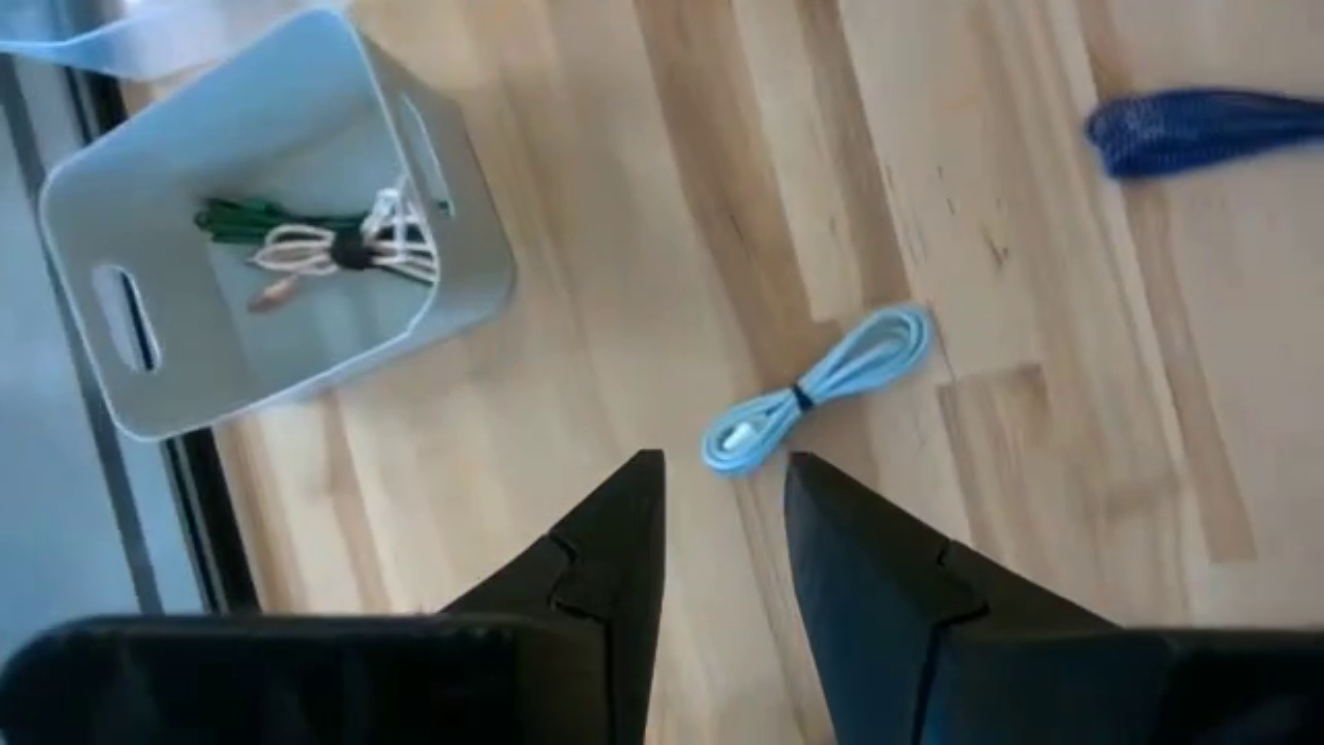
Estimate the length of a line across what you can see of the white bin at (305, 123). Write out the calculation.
Physical size ≈ 20.6 cm
Edges: (68, 297), (466, 139)
Size in the image = √((466 − 68)² + (297 − 139)²) = 428 px
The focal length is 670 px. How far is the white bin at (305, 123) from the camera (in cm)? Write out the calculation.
Distance = focal length × physical size ÷ size in the image = 670 × 20.6 ÷ 428 = 32.2 cm
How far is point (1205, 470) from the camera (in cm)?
27.7
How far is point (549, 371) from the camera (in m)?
0.35
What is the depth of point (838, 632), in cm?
8.2
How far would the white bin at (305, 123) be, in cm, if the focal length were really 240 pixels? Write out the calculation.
Distance = focal length × physical size ÷ size in the image = 240 × 20.6 ÷ 428 = 11.6 cm
